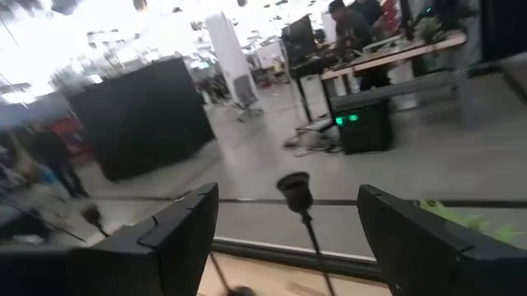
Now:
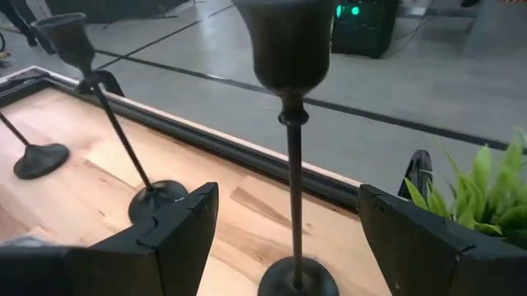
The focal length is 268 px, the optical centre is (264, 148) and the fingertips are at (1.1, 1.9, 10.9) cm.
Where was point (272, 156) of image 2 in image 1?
[314, 253]
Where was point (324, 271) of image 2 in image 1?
out of view
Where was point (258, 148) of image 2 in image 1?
[301, 249]
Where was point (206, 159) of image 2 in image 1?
[265, 266]
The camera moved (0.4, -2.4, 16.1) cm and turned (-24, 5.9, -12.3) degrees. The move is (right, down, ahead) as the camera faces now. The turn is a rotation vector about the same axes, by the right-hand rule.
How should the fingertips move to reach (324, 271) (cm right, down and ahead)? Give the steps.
Match in image 1: out of view, so can't triangulate
Estimated depth ≈ 22.1 cm
Right of the camera = (x − centre x) × depth ÷ focal length = (324 − 264) × 22.1 ÷ 268 = 4.9 cm
Down from the camera = (y − centre y) × depth ÷ focal length = (271 − 148) × 22.1 ÷ 268 = 10.1 cm
From the fingertips = (right, down, depth) − fingertips = (4.9, 10.1, 22.1) − (1.1, 1.9, 10.9) = (3.8, 8.2, 11.2) cm
If I closed now, would that point be between the fingertips? no
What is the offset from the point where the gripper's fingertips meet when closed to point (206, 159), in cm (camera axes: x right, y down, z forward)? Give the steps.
Match in image 1: (265, 266)
Lens distortion: small
Corrected for the turn = (265, 266) rotated by (24, -5.9, 12.3) degrees = (226, 143)
Disparity in x = 226 − 206 = 20 px
Pixels from centre = 226 − 264 = -38 px
Depth = (focal length × move right − pixels from centre × move ahead) ÷ disparity = (268 × 0.4 − (-38) × 16.1) ÷ 20 = (107.2 − (-611.8)) ÷ 20 = 719 ÷ 20 = 36.0 cm
Right of the camera = (x − centre x) × depth ÷ focal length = (206 − 264) × 36.0 ÷ 268 = -7.8 cm
Down from the camera = (y − centre y) × depth ÷ focal length = (159 − 148) × 36.0 ÷ 268 = 1.5 cm
From the fingertips = (right, down, depth) − fingertips = (-7.8, 1.5, 36.0) − (1.1, 1.9, 10.9) = (-8.9, -0.4, 25.1) cm
If I closed now, would that point be between the fingertips? no
